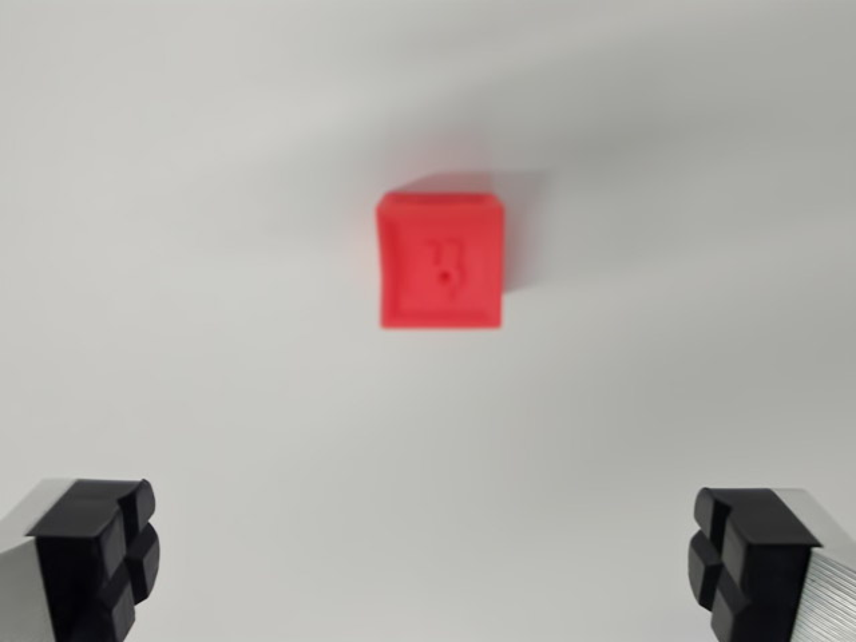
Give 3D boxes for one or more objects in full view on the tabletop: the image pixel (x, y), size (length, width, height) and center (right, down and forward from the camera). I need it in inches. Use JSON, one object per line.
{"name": "red plastic cube", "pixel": [442, 254], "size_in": [2.2, 2.1, 2.0], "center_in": [0.3, -1.2, 12.4]}

